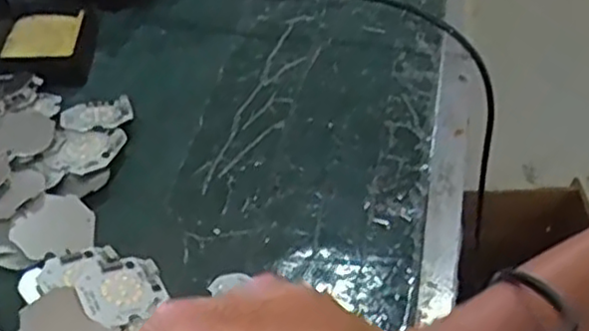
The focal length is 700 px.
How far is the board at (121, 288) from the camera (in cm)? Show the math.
Edges: (82, 307), (159, 275)
True size ≈ 4.6 cm
Size in the image = sqrt((159 - 82)^2 + (307 - 275)^2) = 83 px
Distance = focal length * true size / size in the image = 700 * 4.6 / 83 = 38.8 cm
